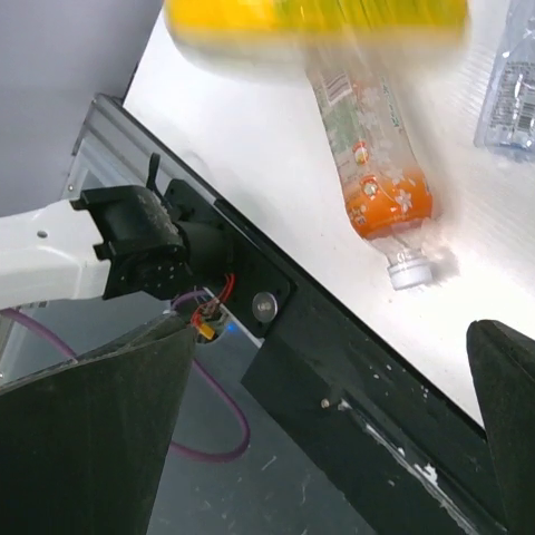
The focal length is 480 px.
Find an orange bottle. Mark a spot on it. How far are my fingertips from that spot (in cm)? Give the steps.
Where the fingertips would meet: at (328, 324), depth ≈ 14.9 cm
Orange bottle: at (387, 195), depth ≈ 33.7 cm
Ahead = object depth − fingertip depth = 33.7 − 14.9 = 18.8 cm
Right of the fingertips ≈ 3.8 cm
Down from the fingertips ≈ -6.7 cm
Straight-line distance = √(ahead² + right² + down²) = √(18.8² + 3.8² + (-6.7)²) = 20.3 cm
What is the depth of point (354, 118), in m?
0.350
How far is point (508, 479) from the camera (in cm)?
11.3
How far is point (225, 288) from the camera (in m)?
0.485
